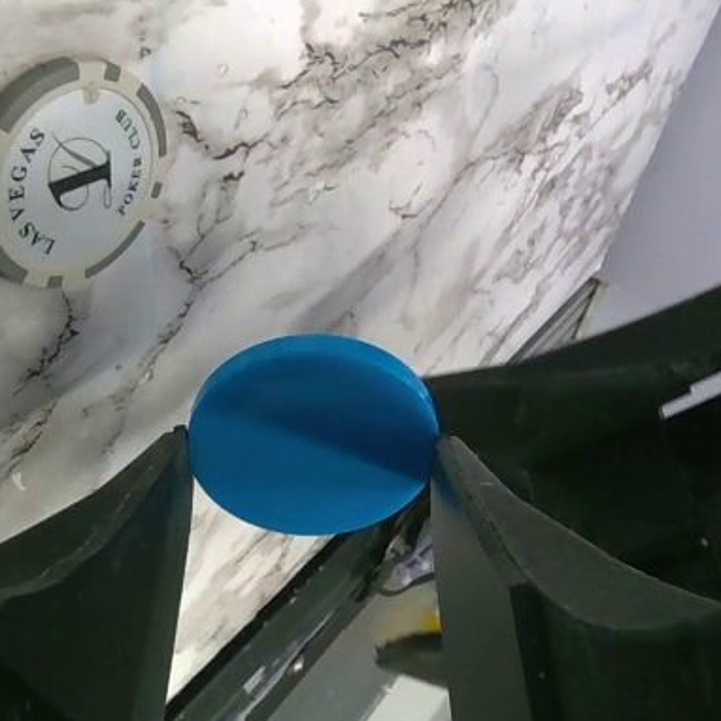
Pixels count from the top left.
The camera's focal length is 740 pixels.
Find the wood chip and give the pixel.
I can't see the wood chip here.
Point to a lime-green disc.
I can't see the lime-green disc here.
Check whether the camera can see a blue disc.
Yes.
